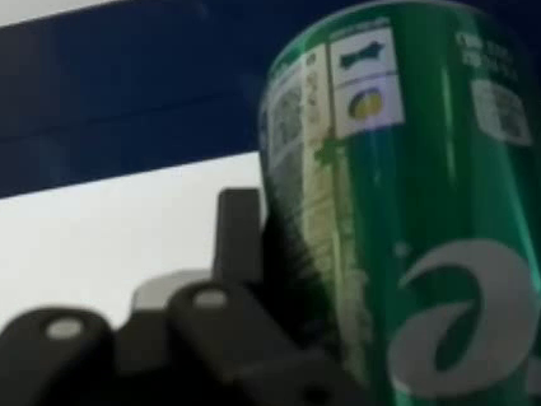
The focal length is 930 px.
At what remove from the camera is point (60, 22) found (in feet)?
0.970

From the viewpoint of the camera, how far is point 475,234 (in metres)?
0.139

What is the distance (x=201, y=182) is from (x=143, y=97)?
0.035 m

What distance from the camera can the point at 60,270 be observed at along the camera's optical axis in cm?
28.1

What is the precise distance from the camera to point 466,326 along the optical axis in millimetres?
135

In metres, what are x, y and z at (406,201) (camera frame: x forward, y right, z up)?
(0.142, 0.021, 0.000)

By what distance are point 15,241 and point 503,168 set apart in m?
0.167

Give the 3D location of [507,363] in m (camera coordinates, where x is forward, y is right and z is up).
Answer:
(0.134, 0.033, -0.022)

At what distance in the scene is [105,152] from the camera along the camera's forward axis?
25.5 centimetres

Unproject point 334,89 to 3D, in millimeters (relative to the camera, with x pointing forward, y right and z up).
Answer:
(157, 11, 19)

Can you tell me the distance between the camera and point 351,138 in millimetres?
150

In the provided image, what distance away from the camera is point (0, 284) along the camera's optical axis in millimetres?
288

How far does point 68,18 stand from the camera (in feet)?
0.971

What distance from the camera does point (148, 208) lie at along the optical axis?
258 millimetres
